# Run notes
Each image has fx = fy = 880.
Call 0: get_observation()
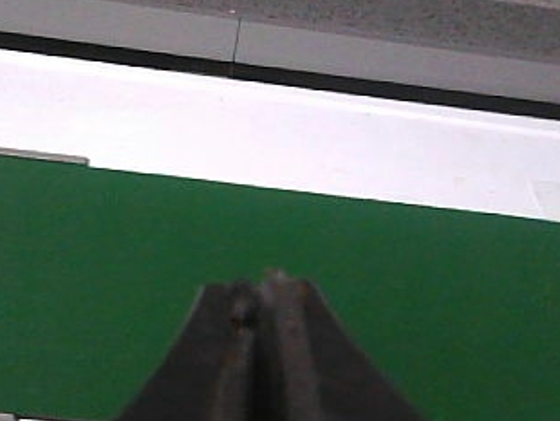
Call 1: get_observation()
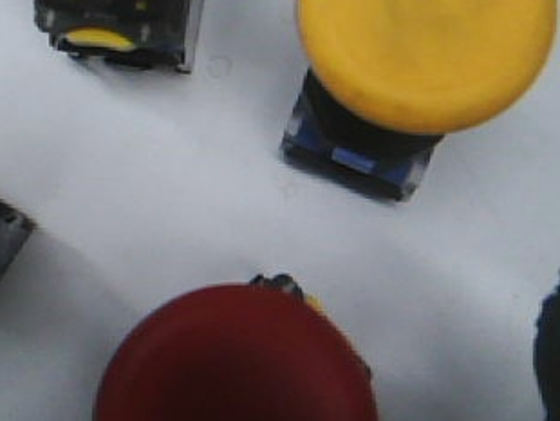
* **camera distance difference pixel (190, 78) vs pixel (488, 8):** 7.4 cm
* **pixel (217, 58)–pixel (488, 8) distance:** 8.7 cm
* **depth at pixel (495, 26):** 12.6 cm
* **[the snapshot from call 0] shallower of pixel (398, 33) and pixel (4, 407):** pixel (4, 407)
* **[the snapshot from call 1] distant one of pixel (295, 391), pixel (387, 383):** pixel (387, 383)
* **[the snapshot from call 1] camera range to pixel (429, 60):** 12.5 cm
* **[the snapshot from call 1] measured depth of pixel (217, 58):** 20.1 cm
